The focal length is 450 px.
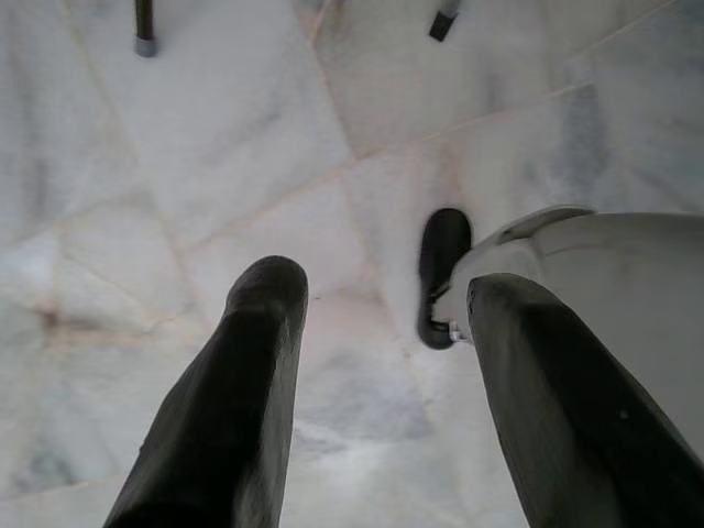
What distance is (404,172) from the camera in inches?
24.24

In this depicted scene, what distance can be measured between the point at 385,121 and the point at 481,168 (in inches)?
5.76

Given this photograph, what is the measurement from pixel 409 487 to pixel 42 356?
23.19 inches

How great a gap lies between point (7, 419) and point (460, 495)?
27.64 inches

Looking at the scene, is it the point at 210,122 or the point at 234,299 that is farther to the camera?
the point at 210,122

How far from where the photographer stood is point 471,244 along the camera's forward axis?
62.1cm

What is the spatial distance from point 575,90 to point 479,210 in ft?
0.670

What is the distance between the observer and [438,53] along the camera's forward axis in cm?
59.5

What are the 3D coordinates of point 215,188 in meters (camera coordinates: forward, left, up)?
(0.630, 0.199, 0.108)

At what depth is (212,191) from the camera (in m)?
0.630

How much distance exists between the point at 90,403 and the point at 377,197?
53.3 centimetres

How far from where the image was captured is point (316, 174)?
62.1 cm

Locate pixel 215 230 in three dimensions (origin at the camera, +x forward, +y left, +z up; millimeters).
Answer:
(637, 201, 50)

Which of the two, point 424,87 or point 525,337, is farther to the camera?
point 424,87

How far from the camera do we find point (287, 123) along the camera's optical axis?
61.4 cm

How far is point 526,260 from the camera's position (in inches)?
9.85

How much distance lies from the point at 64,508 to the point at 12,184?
0.504m

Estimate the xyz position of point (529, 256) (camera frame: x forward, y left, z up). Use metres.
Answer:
(0.247, -0.096, 0.005)

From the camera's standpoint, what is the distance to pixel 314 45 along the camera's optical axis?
1.969ft

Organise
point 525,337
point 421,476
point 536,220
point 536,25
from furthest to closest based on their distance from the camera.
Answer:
point 421,476
point 536,25
point 536,220
point 525,337

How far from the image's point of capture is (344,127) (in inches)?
24.07

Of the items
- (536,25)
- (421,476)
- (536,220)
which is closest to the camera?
(536,220)

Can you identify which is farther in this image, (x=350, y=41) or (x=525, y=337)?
(x=350, y=41)
